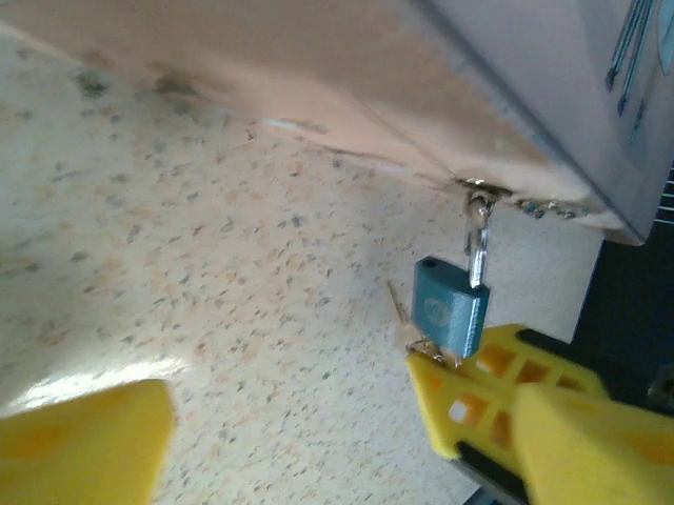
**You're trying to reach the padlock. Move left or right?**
right

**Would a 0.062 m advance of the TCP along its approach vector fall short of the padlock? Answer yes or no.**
No

